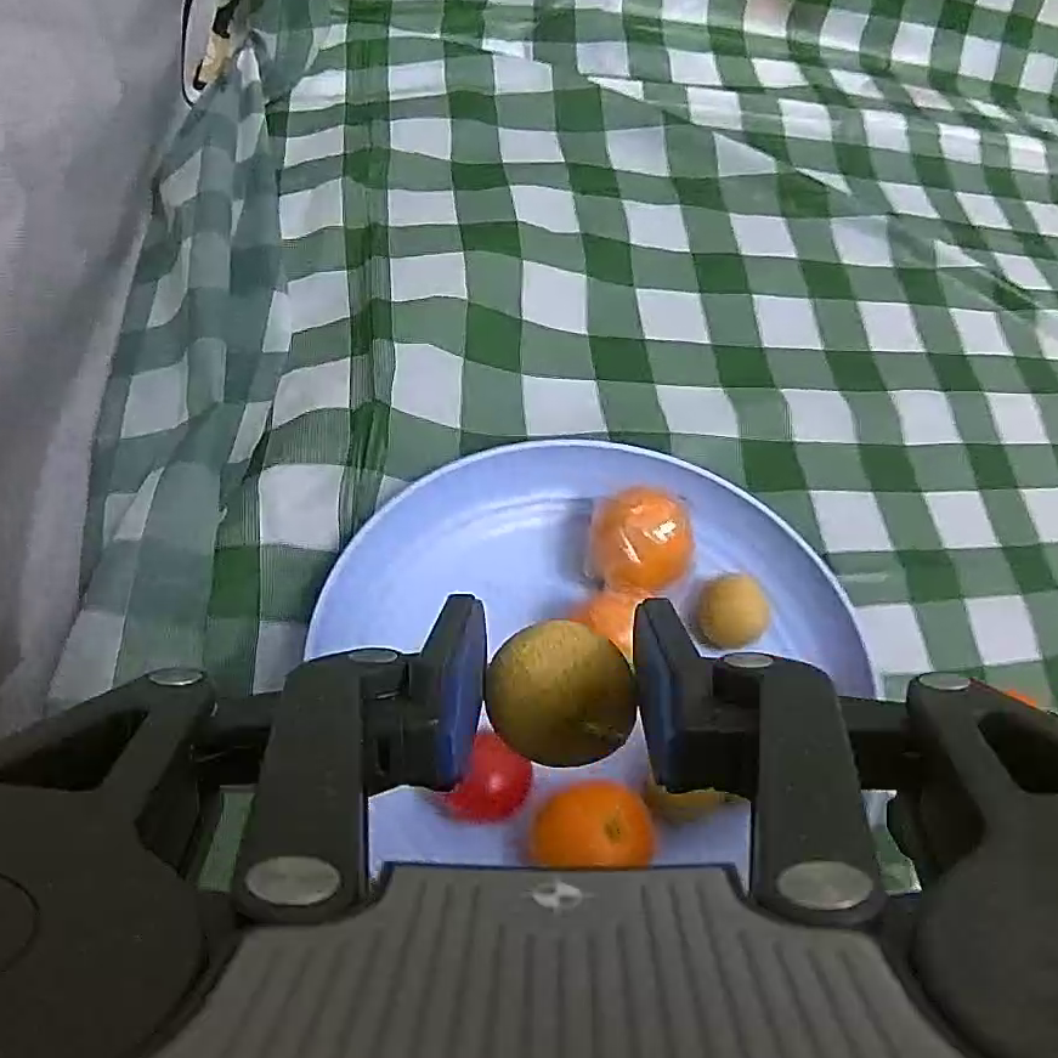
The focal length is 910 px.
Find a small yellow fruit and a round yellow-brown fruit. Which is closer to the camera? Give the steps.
Small yellow fruit: at (733, 610), depth ≈ 31.6 cm
Round yellow-brown fruit: at (560, 691), depth ≈ 12.5 cm
Comparison: 12.5 < 31.6
Closer to the camera: round yellow-brown fruit
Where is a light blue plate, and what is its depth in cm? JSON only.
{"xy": [408, 561], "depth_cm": 30.8}
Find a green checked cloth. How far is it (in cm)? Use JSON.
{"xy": [833, 197], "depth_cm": 49.5}
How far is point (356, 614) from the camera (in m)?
0.287
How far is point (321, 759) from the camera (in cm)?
7.8
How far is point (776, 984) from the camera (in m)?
0.049
